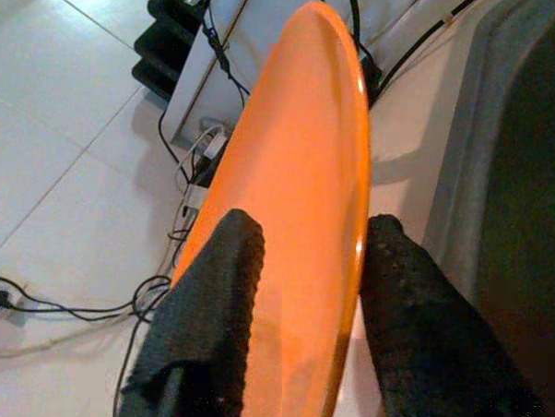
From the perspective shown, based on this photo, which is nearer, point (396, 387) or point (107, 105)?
point (396, 387)

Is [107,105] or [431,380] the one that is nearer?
[431,380]

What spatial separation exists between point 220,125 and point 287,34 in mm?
545

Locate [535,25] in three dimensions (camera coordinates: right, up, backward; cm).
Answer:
(18.8, 13.3, -26.3)

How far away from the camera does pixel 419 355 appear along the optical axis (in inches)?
2.53

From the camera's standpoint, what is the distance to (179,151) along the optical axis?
0.843 metres

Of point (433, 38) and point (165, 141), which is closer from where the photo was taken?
point (433, 38)

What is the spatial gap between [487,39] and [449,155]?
12.3 centimetres

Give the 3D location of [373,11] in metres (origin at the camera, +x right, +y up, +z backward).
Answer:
(0.113, 0.231, -0.427)

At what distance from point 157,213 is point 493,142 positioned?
69.2cm

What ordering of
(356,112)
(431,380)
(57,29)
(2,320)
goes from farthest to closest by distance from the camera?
(57,29)
(2,320)
(356,112)
(431,380)

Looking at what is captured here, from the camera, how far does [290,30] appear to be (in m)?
0.189

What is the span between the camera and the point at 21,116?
0.715 m

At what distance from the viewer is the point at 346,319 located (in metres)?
0.077

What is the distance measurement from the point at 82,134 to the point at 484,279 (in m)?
0.794

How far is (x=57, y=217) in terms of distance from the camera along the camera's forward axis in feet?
2.273

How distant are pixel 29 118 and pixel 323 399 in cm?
84.1

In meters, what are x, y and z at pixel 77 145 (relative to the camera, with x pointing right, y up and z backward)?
(-0.410, 0.129, -0.754)

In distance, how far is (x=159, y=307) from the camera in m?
0.069

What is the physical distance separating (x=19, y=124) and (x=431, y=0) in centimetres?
74.0

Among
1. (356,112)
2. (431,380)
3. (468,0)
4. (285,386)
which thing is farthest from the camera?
(468,0)

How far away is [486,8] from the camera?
333mm

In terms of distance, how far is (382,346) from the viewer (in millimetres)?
73
